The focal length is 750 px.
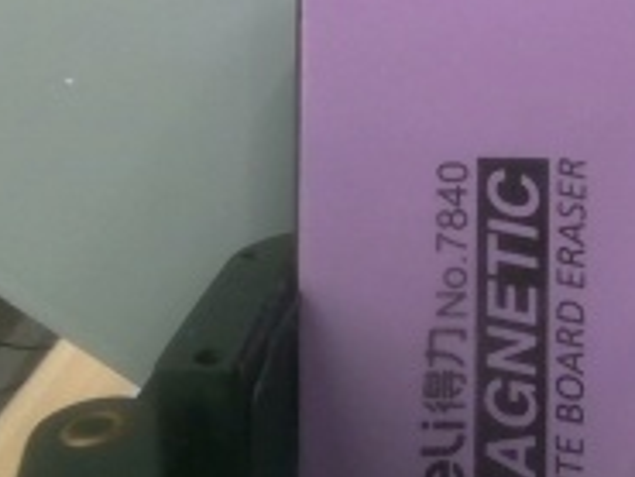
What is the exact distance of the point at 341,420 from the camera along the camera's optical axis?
0.279 feet

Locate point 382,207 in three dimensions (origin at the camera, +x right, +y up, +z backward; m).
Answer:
(0.008, 0.004, -0.086)

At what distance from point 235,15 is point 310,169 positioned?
4.9 centimetres

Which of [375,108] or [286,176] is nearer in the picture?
[375,108]

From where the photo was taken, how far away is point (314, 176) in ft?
0.28

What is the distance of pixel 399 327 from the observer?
0.279ft

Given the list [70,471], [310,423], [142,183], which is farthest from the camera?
[142,183]

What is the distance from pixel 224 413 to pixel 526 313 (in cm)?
3.6

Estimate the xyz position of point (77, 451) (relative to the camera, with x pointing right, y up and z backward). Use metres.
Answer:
(-0.020, -0.018, -0.068)

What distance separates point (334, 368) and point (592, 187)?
1.44 inches

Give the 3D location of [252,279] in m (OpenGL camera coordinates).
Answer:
(-0.007, -0.005, -0.088)

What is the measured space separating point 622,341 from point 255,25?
0.08m

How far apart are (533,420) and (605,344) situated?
0.040ft

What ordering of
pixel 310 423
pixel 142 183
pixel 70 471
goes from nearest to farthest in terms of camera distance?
pixel 70 471
pixel 310 423
pixel 142 183

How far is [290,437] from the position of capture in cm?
8.3

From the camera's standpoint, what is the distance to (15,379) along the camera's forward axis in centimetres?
149.5

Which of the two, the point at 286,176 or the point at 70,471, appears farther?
the point at 286,176

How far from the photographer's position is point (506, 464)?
3.25 inches

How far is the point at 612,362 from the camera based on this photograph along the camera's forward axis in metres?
0.08

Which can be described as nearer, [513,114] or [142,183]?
[513,114]

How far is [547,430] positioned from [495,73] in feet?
0.14

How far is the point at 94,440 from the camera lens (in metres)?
0.07

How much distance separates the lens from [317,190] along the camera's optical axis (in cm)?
8.6
